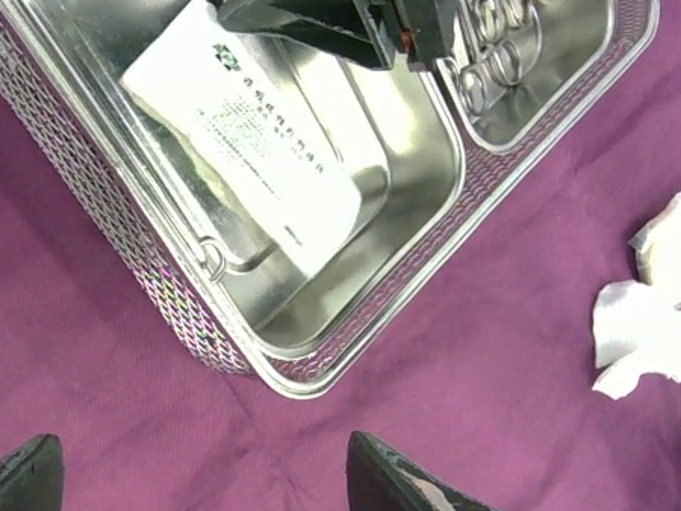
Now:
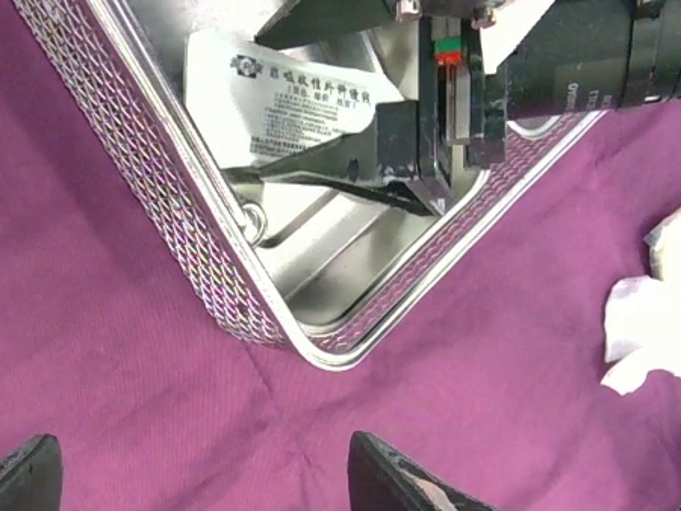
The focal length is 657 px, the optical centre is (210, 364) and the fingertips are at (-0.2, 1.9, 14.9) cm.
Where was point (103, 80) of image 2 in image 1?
[58, 127]
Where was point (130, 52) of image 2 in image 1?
[79, 99]
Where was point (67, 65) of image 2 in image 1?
[25, 112]
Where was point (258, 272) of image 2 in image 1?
[219, 306]
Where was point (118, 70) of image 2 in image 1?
[69, 118]
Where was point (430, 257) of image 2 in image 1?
[402, 277]
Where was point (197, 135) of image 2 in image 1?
[152, 175]
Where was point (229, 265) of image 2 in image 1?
[192, 299]
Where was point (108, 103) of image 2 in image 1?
[65, 148]
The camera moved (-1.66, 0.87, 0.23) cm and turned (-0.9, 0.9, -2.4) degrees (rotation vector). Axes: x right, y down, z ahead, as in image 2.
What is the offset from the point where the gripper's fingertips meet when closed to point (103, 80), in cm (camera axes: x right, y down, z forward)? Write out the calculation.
In image 1: (58, 127)
Lens distortion: small
Without the rotation = (58, 127) rotated by (0.9, -0.9, 2.4) degrees = (57, 108)
Parallax in x = 57 − 103 = -46 px
Pixels from centre = 57 − 210 = -153 px
Depth = (focal length × move right − pixels from centre × move ahead) ÷ parallax = (657 × (-1.66) − (-153) × 0.23) ÷ (-46) = (-1090.62 − (-35.19)) ÷ (-46) = -1055.43 ÷ (-46) = 22.9 cm
Right of the camera = (x − centre x) × depth ÷ focal length = (103 − 210) × 22.9 ÷ 657 = -3.7 cm
Down from the camera = (y − centre y) × depth ÷ focal length = (80 − 364) × 22.9 ÷ 657 = -9.9 cm
Offset = (right, down, depth) − fingertips = (-3.7, -9.9, 22.9) − (-0.2, 1.9, 14.9) = (-3.5, -11.8, 8.0) cm
Is that point where the fingertips would close? no
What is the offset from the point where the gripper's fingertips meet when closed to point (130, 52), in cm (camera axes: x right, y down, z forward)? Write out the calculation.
In image 1: (79, 99)
Lens distortion: small
Without the rotation = (79, 99) rotated by (0.9, -0.9, 2.4) degrees = (79, 81)
Parallax in x = 79 − 130 = -51 px
Pixels from centre = 79 − 210 = -131 px
Depth = (focal length × move right − pixels from centre × move ahead) ÷ parallax = (657 × (-1.66) − (-131) × 0.23) ÷ (-51) = (-1090.62 − (-30.13)) ÷ (-51) = -1060.49 ÷ (-51) = 20.8 cm
Right of the camera = (x − centre x) × depth ÷ focal length = (130 − 210) × 20.8 ÷ 657 = -2.5 cm
Down from the camera = (y − centre y) × depth ÷ focal length = (52 − 364) × 20.8 ÷ 657 = -9.9 cm
Offset = (right, down, depth) − fingertips = (-2.5, -9.9, 20.8) − (-0.2, 1.9, 14.9) = (-2.3, -11.8, 5.9) cm
Is that point where the fingertips would close? no
